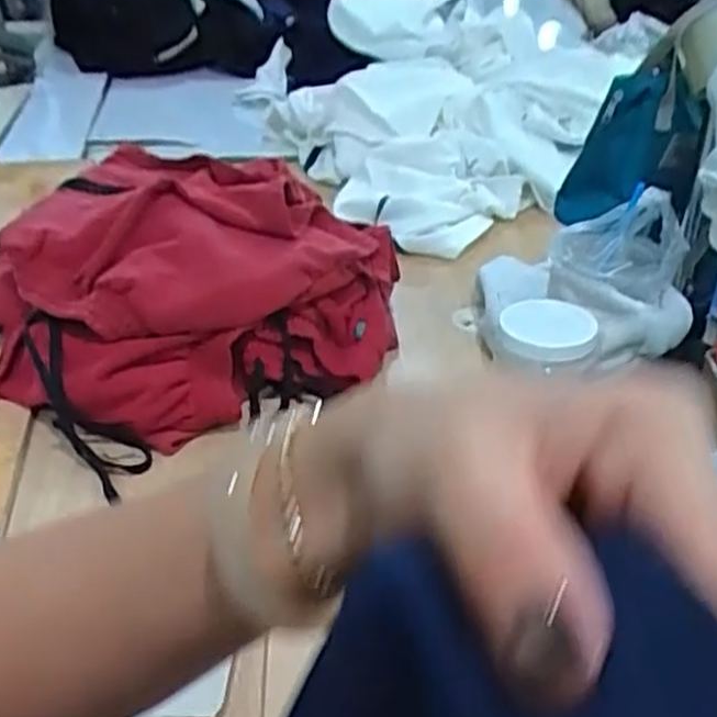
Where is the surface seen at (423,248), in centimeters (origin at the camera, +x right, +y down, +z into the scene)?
(9.6, -15.8, 122.4)

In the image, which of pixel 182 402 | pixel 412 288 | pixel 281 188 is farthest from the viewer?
pixel 412 288

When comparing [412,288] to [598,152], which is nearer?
[598,152]

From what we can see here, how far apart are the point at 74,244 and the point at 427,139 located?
2.082 ft

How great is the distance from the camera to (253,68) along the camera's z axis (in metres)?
1.89

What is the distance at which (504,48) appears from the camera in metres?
1.62

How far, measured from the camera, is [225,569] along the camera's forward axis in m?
0.25

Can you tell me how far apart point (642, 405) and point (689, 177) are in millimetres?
853

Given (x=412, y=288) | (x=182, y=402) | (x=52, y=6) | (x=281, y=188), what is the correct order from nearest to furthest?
(x=182, y=402) → (x=281, y=188) → (x=412, y=288) → (x=52, y=6)

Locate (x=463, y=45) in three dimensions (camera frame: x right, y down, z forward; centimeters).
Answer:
(19.6, -56.5, 156.6)

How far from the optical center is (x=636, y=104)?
855 millimetres

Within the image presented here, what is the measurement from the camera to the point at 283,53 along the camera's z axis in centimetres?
178.3

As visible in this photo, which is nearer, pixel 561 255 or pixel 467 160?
pixel 561 255

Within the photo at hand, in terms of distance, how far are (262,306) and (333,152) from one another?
0.66 m

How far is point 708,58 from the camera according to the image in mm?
831

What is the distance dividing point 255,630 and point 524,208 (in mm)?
1153

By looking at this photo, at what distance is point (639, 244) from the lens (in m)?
0.83

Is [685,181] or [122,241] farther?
[685,181]

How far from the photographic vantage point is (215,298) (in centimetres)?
81.1

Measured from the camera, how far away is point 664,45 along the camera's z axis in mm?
854

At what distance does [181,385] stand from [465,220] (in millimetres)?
598

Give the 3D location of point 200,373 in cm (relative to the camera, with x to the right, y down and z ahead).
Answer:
(-14.9, 1.6, 79.5)
